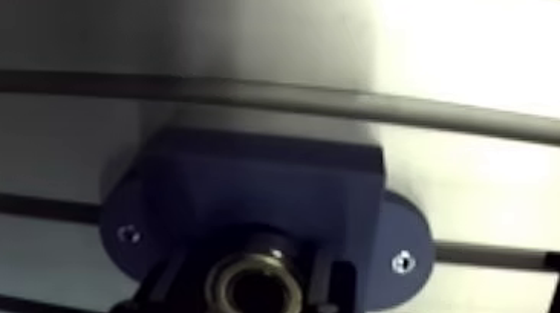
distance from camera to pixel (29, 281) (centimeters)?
Approx. 23 cm
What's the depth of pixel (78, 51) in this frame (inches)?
Approx. 8 in
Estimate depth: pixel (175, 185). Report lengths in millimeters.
Approx. 177 mm
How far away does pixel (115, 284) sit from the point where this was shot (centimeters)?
Approx. 22 cm
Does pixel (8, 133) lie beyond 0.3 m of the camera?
Nope
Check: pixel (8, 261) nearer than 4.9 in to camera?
Nope
